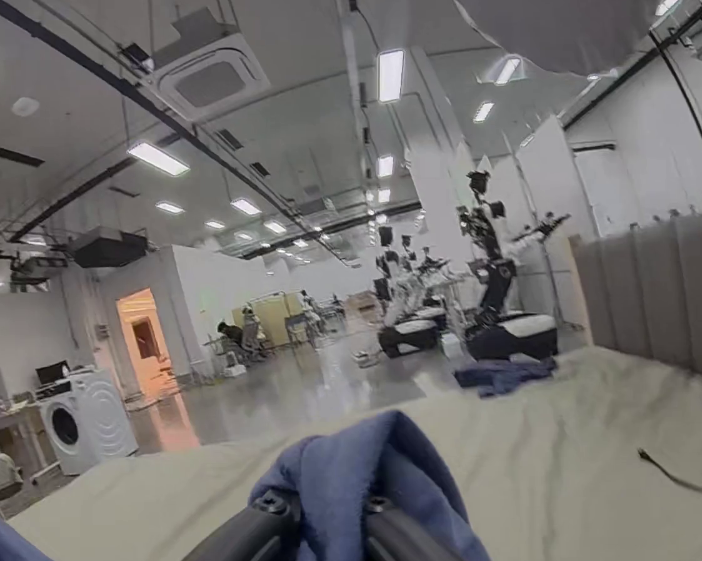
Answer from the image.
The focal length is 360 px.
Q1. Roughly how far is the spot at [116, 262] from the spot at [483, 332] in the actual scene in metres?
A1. 7.70 meters

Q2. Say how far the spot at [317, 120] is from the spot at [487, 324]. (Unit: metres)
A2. 6.70 meters

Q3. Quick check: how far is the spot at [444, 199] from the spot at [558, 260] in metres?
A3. 3.52 meters

